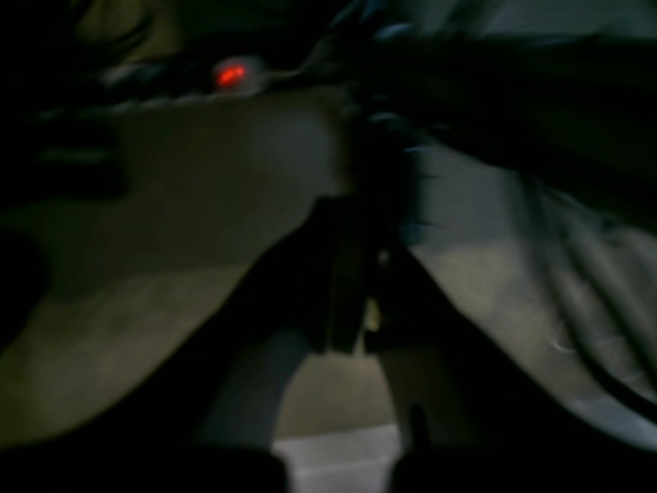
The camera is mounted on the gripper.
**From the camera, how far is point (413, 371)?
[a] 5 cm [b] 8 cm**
[b] 8 cm

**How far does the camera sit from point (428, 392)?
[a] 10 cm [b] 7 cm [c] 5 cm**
[b] 7 cm

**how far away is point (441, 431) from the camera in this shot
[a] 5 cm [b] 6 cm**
[b] 6 cm

